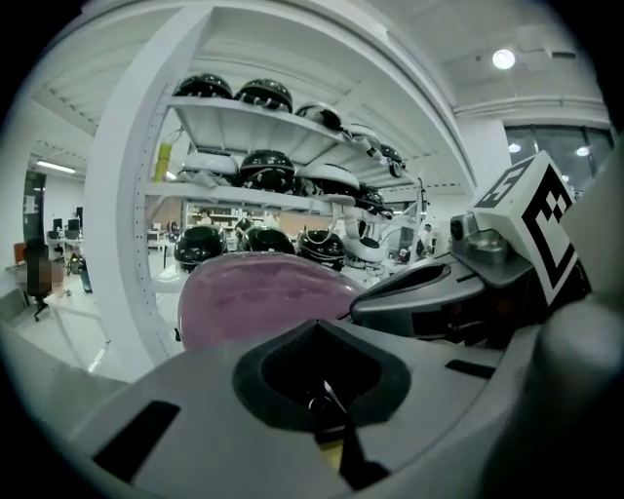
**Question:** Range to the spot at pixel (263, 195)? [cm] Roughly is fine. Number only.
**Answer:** 61

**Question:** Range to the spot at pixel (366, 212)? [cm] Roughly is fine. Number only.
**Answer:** 90

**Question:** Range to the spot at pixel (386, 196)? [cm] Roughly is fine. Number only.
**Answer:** 501

